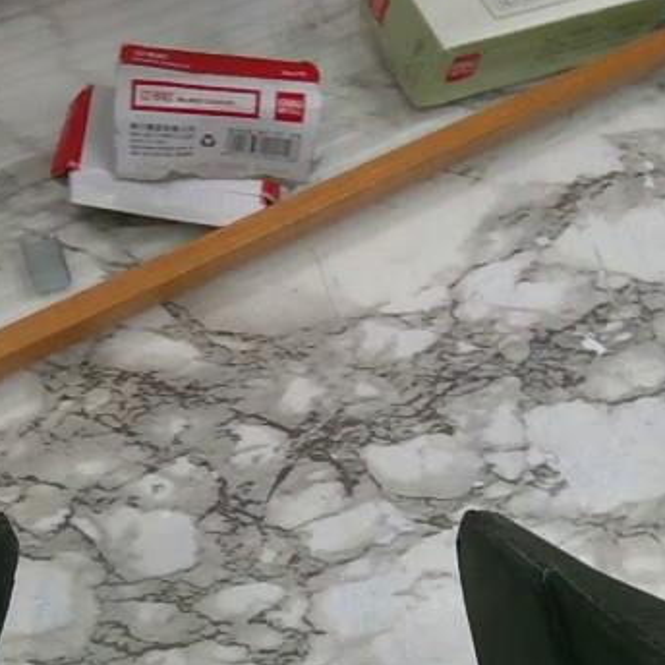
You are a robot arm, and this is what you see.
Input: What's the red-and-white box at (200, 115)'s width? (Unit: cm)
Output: 3.9 cm
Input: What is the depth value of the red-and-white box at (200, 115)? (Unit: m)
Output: 0.250 m
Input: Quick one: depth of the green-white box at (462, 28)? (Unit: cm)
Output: 27.9 cm
